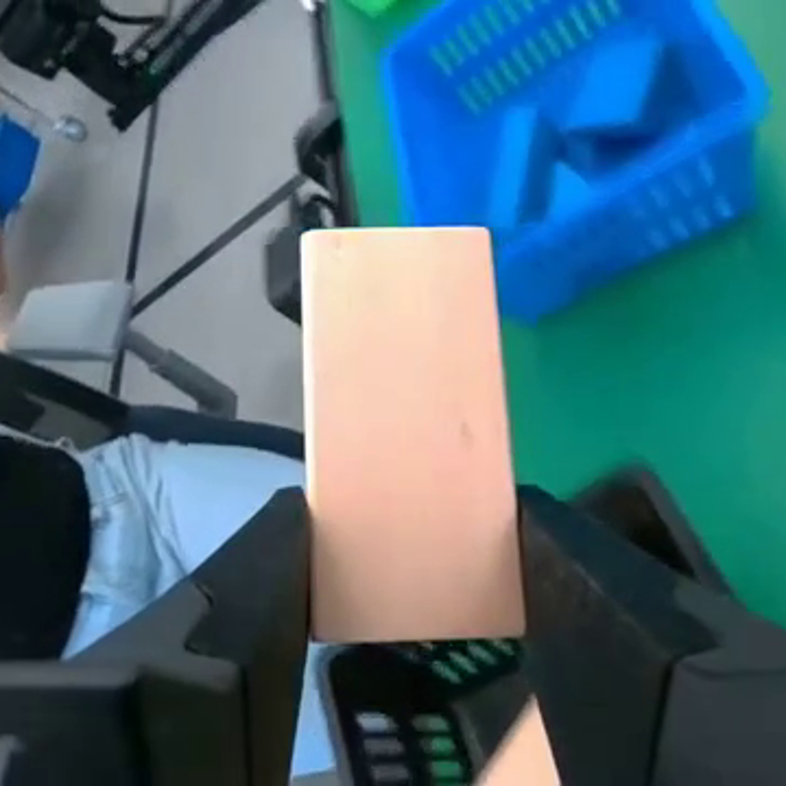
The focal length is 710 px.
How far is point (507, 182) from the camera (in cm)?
27.7
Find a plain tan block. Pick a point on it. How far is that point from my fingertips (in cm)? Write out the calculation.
Where the fingertips would meet: at (397, 513), depth ≈ 10.9 cm
Plain tan block: at (411, 492), depth ≈ 9.2 cm
Forward = object depth − fingertip depth = 9.2 − 10.9 = -1.7 cm
Right of the fingertips ≈ 0.0 cm
Down from the fingertips ≈ -0.6 cm
Straight-line distance = √(forward² + right² + down²) = √((-1.7)² + 0.0² + (-0.6)²) = 1.8 cm
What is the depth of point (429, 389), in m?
0.10
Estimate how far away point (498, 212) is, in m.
0.28
